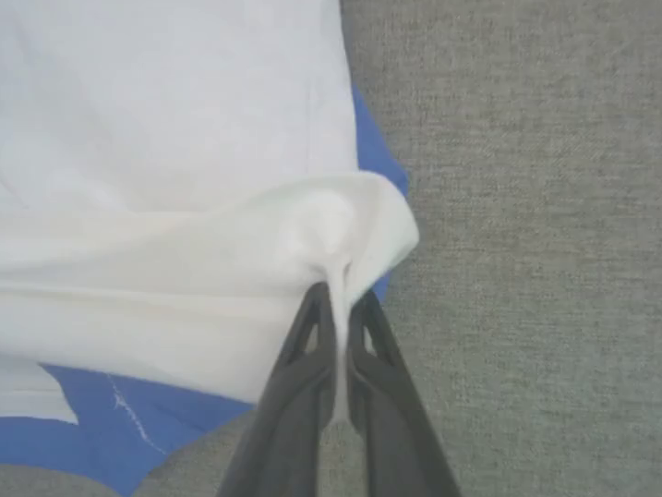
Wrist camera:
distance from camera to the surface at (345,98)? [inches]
Estimated at 4.8 inches.

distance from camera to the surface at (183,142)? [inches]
Estimated at 5.2 inches.

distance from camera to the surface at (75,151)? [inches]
Estimated at 5.5 inches.

